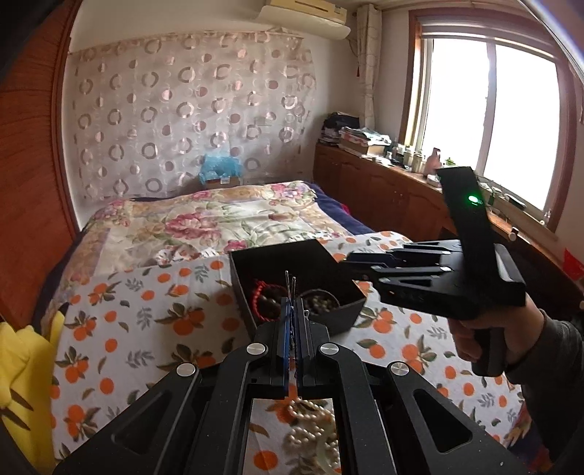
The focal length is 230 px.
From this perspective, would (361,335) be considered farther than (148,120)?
No

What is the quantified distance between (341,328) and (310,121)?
2.187m

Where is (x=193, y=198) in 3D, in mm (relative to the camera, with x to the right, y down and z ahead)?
(-583, -299, 1224)

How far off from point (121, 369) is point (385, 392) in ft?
0.864

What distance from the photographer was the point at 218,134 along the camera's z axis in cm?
172.9

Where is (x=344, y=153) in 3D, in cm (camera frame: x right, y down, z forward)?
(46.0, -83.6, 182.1)

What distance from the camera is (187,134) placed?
159.2 centimetres

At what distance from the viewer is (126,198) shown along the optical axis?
1.587 m

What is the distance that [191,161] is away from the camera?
1741mm

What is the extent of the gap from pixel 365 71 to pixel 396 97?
38.7 centimetres

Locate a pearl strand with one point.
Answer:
(310, 428)

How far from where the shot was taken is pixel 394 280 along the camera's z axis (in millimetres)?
157

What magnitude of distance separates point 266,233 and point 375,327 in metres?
0.770

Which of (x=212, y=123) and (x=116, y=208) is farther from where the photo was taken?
(x=212, y=123)

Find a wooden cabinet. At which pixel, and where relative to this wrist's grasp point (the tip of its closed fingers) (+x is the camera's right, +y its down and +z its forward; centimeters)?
[383,190], offset (67.8, -46.2, 139.2)

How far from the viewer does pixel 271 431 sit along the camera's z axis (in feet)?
0.509

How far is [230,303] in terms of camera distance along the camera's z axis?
282 millimetres

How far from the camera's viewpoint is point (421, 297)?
13.2 cm

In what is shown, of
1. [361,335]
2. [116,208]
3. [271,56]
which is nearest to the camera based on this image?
[361,335]
